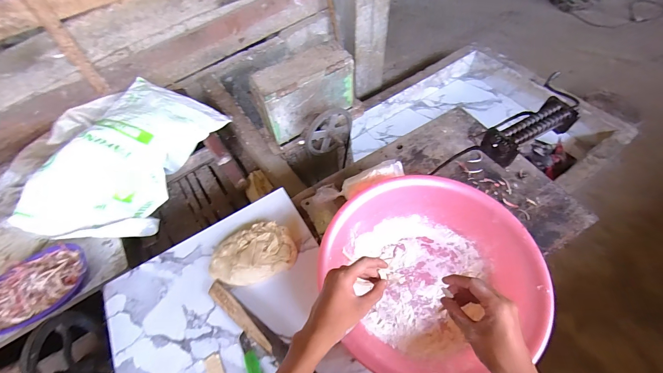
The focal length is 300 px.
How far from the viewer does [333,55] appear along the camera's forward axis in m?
1.04

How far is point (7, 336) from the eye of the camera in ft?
2.76

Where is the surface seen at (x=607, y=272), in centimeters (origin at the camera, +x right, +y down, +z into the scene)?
(143.9, 44.7, 157.4)

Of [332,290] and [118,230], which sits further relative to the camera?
[118,230]

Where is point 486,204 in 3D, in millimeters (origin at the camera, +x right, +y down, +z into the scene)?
(336, 40, 654)

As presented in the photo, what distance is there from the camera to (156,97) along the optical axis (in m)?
1.19

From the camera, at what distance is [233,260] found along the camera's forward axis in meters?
0.68

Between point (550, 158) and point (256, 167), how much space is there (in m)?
1.64

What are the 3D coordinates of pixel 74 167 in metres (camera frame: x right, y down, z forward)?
(-0.838, -0.063, 0.985)

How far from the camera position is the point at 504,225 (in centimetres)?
62.7

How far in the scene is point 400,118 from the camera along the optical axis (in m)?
2.06

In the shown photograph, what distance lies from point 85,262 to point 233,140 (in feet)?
2.47

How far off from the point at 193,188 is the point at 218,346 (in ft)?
2.80

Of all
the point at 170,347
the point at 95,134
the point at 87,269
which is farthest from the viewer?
the point at 95,134

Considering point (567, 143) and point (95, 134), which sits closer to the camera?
point (95, 134)

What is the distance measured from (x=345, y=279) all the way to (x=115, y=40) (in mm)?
1495

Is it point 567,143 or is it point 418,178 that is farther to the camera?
point 567,143

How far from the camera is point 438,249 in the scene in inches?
27.92

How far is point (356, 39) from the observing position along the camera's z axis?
1815 millimetres

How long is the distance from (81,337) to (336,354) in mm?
743

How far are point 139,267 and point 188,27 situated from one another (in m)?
1.19

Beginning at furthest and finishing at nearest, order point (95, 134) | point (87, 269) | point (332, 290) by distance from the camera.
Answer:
1. point (95, 134)
2. point (87, 269)
3. point (332, 290)

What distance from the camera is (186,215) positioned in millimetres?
1252
